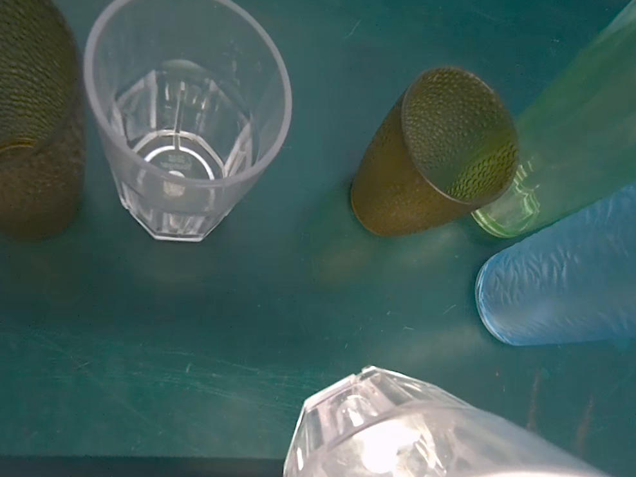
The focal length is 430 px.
i need the depth for the surface at <346, 8>
Round it. Don't use digits. Thirty-six centimetres
depth from camera for the surface at <569, 417>
Round it. Don't use digits. Thirty-two centimetres
Work out how far the surface at <629, 257> is from the camera's viewpoint. Round it. Don't use digits. Twenty-three centimetres
Estimate depth: the surface at <56, 223>. Round it. Don't use digits. Twenty-one centimetres
How far does the camera sit from the surface at <18, 238>? Round it. Don't use digits. Twenty-one centimetres
At what distance from the camera does the surface at <551, 138> appear? Round it. Don't use digits. Twenty-eight centimetres
Range to the surface at <633, 104>? Round it. Don't use digits. Twenty-five centimetres
